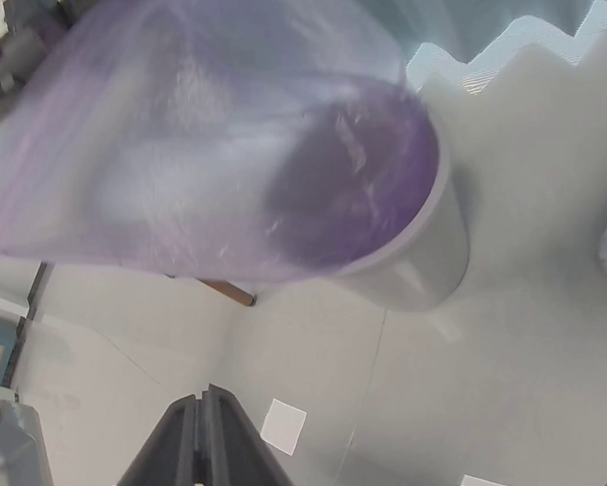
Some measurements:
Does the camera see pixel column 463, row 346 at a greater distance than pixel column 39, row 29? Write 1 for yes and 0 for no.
1

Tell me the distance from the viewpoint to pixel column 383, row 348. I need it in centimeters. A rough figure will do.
roughly 40cm

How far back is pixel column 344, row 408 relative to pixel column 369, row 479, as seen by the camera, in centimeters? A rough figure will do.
roughly 6cm

